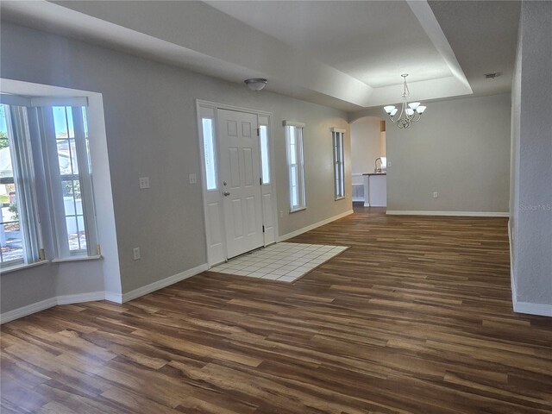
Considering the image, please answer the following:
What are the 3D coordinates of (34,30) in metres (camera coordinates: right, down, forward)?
(-1.80, -1.31, 2.81)

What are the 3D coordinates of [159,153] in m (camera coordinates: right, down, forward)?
(-1.18, -0.54, 3.82)

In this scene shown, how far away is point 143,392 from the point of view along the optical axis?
2.08 meters

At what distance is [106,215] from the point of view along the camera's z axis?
3.48 metres

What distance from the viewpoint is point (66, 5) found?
243 cm

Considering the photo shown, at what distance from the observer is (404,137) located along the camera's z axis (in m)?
7.84

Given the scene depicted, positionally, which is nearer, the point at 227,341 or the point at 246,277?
the point at 227,341

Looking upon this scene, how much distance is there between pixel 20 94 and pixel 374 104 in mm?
6086

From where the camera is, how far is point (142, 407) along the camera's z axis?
1947 millimetres

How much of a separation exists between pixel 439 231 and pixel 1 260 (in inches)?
225

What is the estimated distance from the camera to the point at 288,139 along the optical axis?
6090 mm

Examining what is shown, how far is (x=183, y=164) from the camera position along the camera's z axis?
4109 mm

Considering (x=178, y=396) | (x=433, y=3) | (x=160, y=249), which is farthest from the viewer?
(x=160, y=249)

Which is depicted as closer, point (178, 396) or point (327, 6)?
point (178, 396)

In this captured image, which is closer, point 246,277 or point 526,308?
point 526,308

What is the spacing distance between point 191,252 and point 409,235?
11.3ft

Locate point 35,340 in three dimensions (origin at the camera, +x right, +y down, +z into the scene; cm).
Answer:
(-177, 98, 278)

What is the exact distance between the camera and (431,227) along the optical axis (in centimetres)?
647

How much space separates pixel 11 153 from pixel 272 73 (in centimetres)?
278

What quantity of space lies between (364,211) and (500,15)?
6185 millimetres

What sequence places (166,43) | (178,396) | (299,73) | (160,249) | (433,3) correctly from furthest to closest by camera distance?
(299,73), (160,249), (166,43), (433,3), (178,396)

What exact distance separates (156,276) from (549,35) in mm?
3829

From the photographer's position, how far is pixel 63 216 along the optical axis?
353 cm
